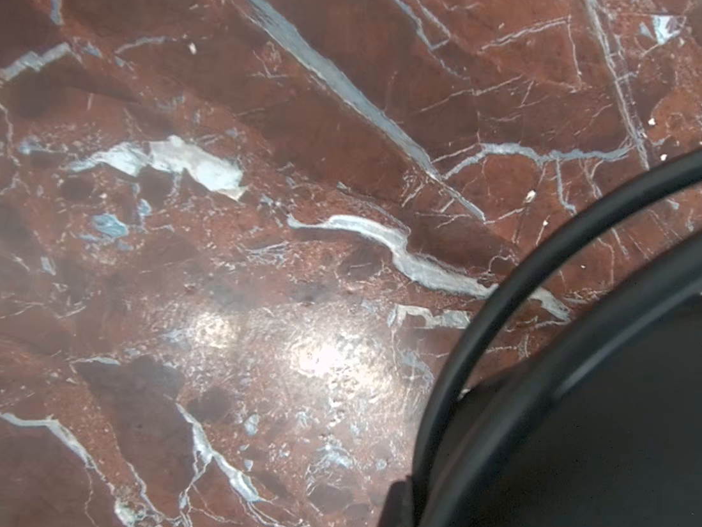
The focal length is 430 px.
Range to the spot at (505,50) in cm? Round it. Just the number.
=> 15
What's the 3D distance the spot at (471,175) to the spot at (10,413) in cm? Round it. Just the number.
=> 20
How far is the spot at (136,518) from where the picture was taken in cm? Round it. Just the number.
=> 21
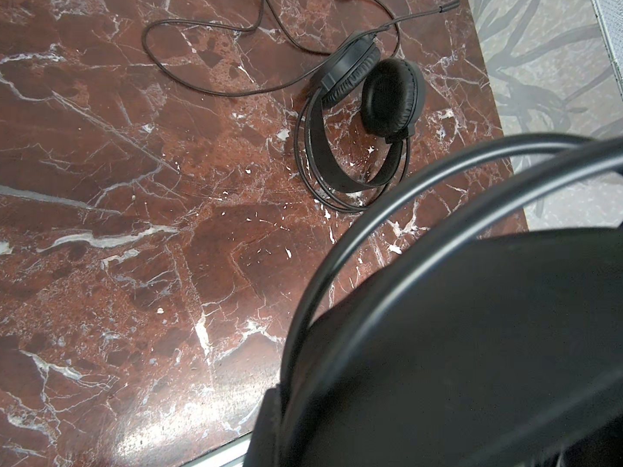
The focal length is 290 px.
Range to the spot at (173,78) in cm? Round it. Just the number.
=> 35
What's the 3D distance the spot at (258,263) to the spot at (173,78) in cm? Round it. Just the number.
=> 24
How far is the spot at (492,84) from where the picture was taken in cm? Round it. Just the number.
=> 74
